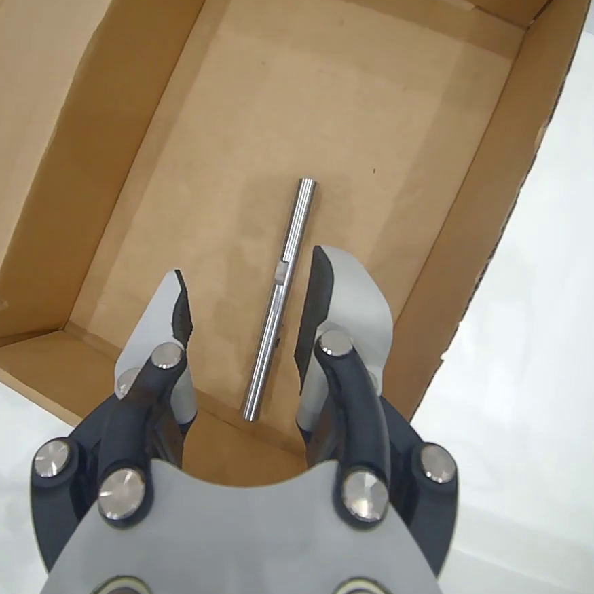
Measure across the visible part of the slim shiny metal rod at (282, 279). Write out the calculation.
Real span ≈ 15.1 cm
Edge pixels: (249, 421), (307, 178)
Span in pixels = √((307 − 249)² + (421 − 178)²) = 250 px
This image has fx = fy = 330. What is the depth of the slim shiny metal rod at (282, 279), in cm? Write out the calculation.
Depth = focal length × real span ÷ span in pixels = 330 × 15.1 ÷ 250 = 19.9 cm
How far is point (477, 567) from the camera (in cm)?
18.9
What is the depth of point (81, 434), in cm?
7.4
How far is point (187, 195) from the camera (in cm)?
22.9
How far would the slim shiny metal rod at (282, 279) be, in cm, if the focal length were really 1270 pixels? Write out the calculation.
Depth = focal length × real span ÷ span in pixels = 1270 × 15.1 ÷ 250 = 76.7 cm
